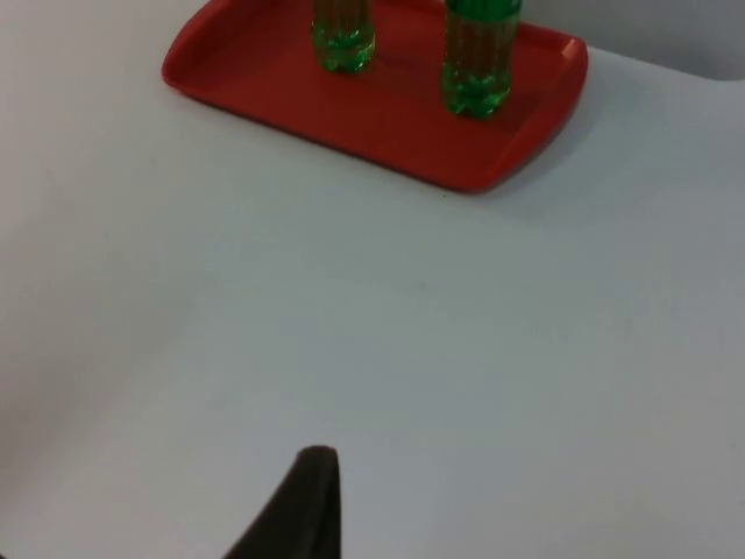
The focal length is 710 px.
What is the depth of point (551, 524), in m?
0.403
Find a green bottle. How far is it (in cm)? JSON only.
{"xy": [480, 26], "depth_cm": 58.1}
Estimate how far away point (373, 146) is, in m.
0.620
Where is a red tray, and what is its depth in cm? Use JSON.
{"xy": [241, 57], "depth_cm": 71.5}
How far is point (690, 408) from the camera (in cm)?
45.0
